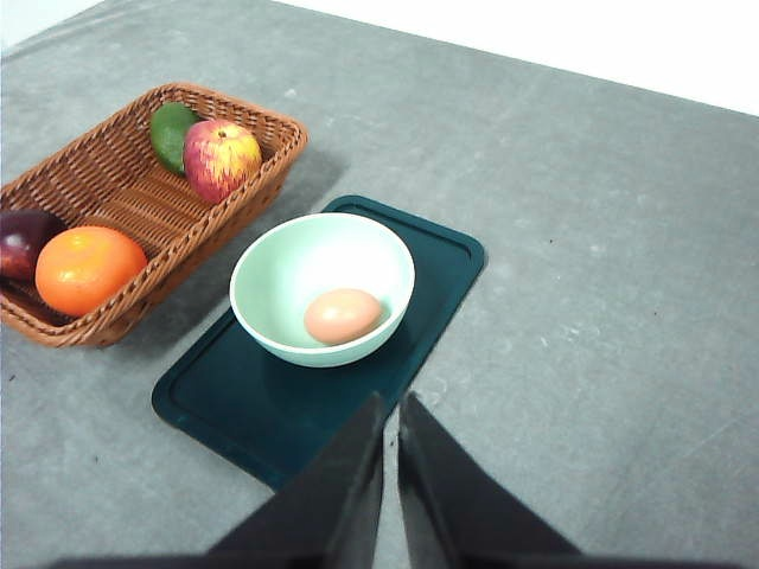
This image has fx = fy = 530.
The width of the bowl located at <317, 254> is 132 millimeters.
